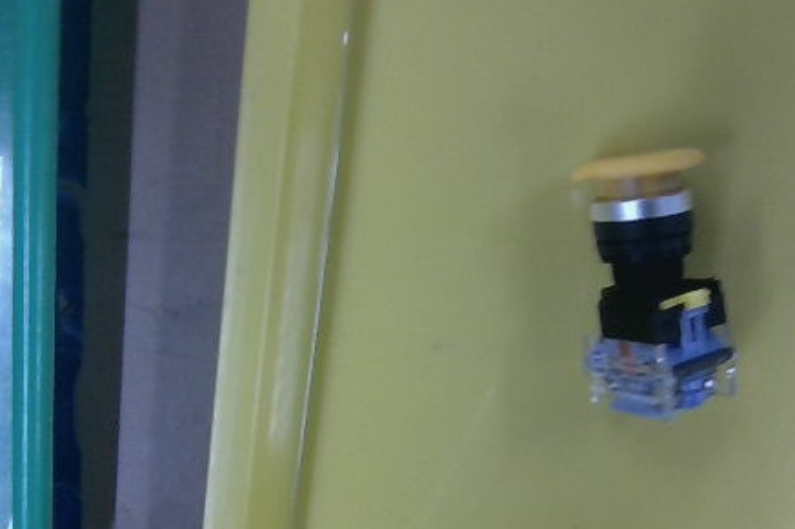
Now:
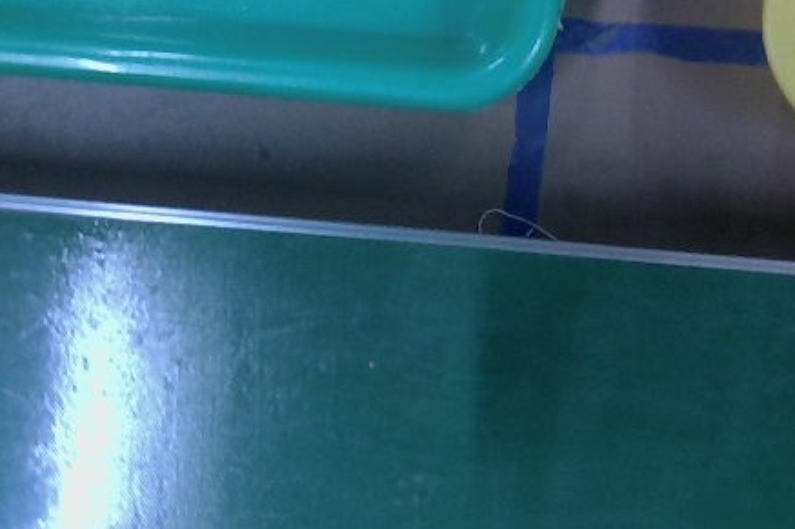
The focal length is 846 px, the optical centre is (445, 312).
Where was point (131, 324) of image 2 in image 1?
out of view
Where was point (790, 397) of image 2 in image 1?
out of view
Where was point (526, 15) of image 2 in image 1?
out of view
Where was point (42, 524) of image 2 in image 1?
out of view
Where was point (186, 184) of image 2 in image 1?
out of view
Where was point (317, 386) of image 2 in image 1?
out of view
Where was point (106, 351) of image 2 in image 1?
out of view
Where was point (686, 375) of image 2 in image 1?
out of view
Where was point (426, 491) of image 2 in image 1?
out of view
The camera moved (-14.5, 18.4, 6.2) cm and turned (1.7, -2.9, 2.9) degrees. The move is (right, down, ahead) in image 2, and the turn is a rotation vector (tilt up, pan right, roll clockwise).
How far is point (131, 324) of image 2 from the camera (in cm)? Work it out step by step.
Match in image 1: out of view, so can't triangulate
Depth by eye ≈ 20.1 cm
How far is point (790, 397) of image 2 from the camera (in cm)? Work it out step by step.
Match in image 1: out of view, so can't triangulate
Depth by eye ≈ 19.7 cm
